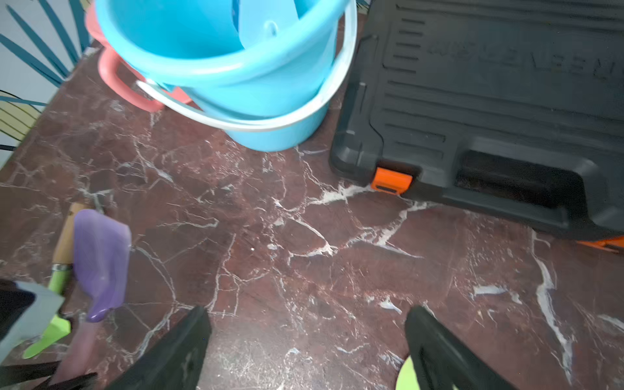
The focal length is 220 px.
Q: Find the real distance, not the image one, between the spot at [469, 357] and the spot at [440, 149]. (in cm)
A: 16.0 centimetres
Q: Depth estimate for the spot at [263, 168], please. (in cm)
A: 25.4 centimetres
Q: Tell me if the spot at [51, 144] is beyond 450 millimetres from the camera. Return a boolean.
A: false
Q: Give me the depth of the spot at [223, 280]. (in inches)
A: 9.1 inches
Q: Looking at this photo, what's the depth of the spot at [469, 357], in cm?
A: 6.6 centimetres
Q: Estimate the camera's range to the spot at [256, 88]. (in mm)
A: 148 millimetres
